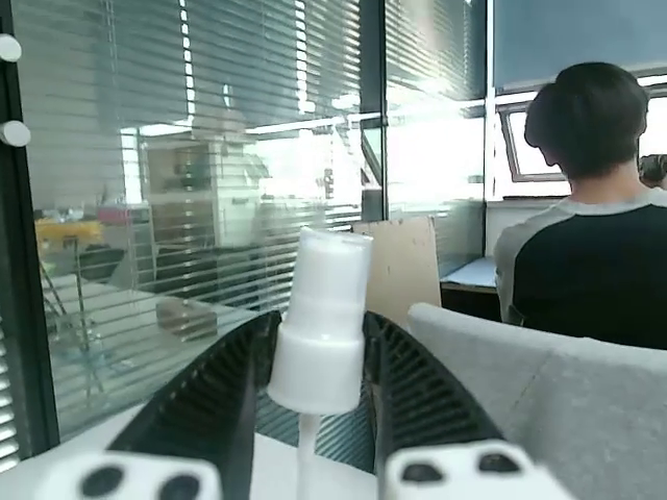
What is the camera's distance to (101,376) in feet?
2.529

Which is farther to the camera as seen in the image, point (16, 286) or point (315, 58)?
point (315, 58)

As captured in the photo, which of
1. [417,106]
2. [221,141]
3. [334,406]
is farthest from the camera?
[417,106]

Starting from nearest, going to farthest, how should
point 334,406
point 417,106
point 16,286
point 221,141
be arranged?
point 334,406 < point 16,286 < point 221,141 < point 417,106

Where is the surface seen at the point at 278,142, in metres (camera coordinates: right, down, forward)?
(-0.116, -0.236, 1.113)

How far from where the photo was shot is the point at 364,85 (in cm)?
141.6

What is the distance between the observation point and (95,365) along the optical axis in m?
0.762

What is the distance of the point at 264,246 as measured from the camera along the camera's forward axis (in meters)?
1.085

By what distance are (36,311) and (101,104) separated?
328 mm

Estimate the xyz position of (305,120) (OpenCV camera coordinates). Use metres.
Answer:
(-0.056, -0.309, 1.196)

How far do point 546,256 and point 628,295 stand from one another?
13.8cm

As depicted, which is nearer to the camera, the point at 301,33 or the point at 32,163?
the point at 32,163

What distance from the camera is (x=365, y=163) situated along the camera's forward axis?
146.1 cm

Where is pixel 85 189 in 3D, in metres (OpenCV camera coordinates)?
(-0.374, -0.082, 0.733)

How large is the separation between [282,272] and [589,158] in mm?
681

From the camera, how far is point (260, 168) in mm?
1060

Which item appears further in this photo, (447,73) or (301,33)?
(447,73)

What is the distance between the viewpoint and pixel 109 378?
30.85 inches

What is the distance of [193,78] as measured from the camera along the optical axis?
2.929 ft

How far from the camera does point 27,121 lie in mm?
659

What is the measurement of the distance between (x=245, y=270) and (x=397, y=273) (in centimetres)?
67.4

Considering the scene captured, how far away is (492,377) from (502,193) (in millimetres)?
2076

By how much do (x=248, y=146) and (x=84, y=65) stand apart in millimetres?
370
